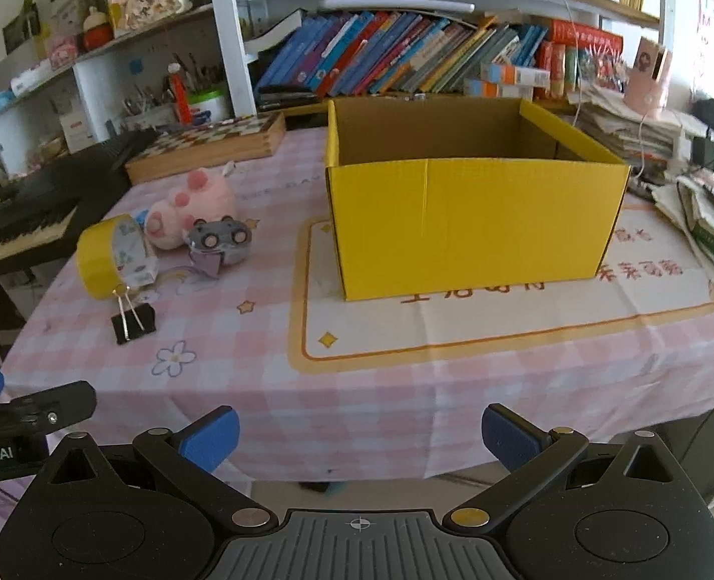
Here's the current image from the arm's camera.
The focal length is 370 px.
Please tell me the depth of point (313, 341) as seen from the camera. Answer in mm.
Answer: 281 millimeters
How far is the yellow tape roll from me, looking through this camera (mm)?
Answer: 290 millimeters
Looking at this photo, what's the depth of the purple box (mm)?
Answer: I don't see the purple box anywhere in the frame.
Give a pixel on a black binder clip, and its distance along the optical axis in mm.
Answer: (132, 322), 297 millimeters
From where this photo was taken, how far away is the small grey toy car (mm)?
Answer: 329 millimeters
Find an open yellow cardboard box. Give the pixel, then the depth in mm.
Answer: (470, 227), 271 millimeters
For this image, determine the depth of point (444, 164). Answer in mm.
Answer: 236 millimeters
